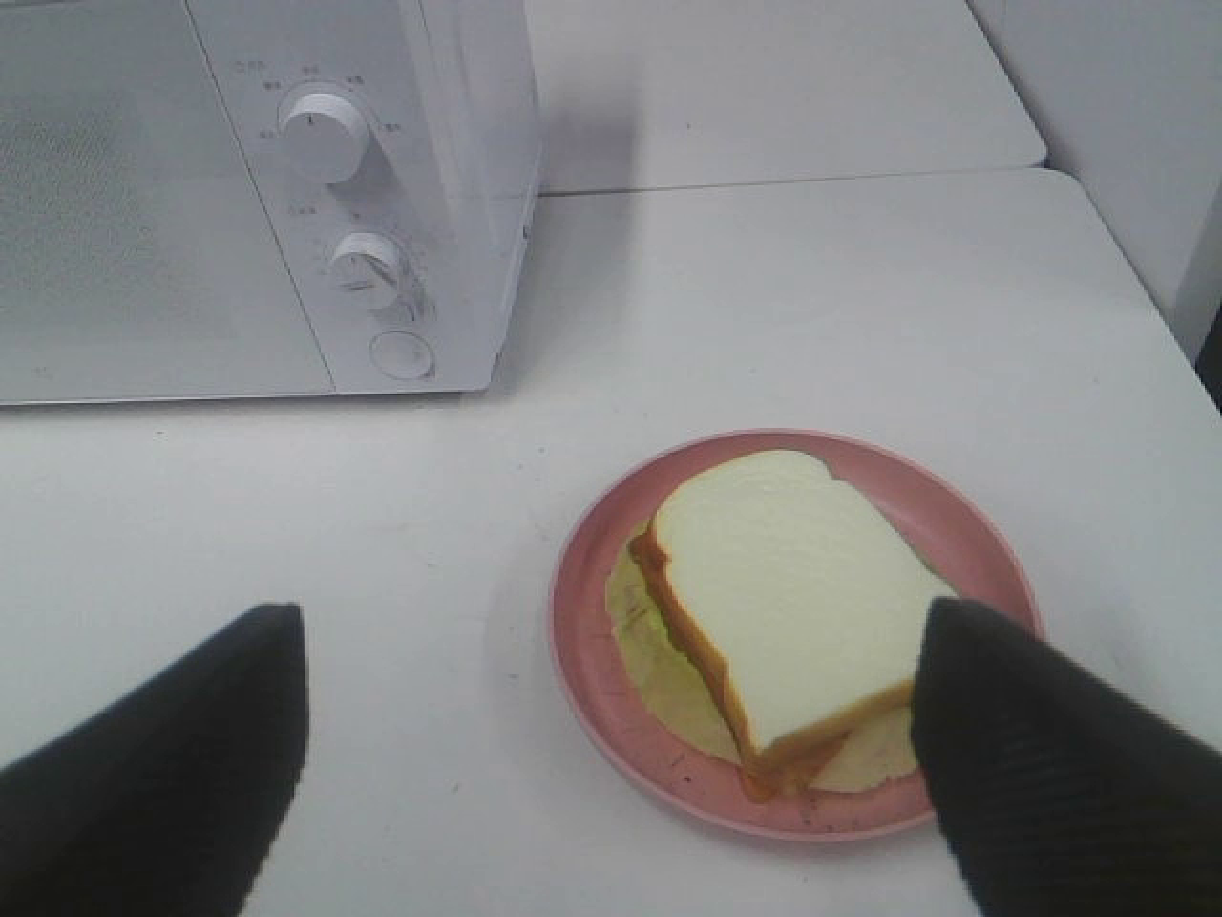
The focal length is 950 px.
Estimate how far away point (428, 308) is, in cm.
51.8
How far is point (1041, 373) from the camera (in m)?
0.553
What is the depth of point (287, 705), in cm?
11.1
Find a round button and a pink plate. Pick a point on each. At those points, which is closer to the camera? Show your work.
Round button: pixel (401, 354), depth ≈ 54.2 cm
Pink plate: pixel (940, 524), depth ≈ 45.8 cm
Compare the depths: 45.8 < 54.2
Closer to the camera: pink plate
